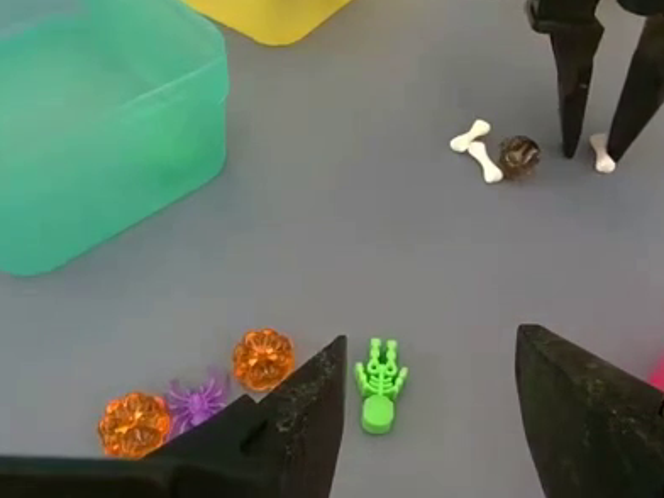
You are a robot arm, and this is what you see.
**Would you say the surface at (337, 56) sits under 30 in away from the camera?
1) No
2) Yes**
2

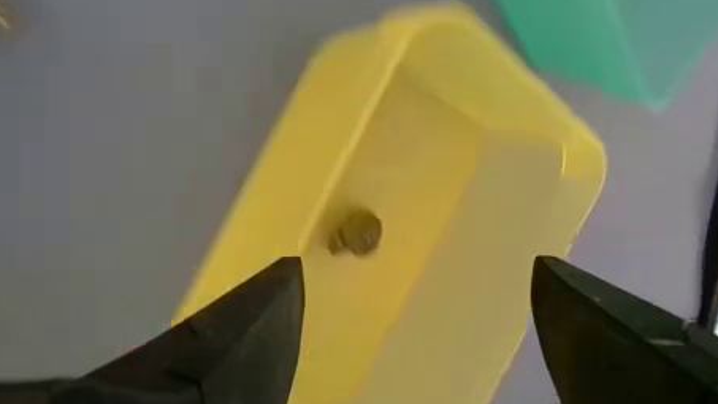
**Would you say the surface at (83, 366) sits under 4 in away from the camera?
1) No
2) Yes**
1

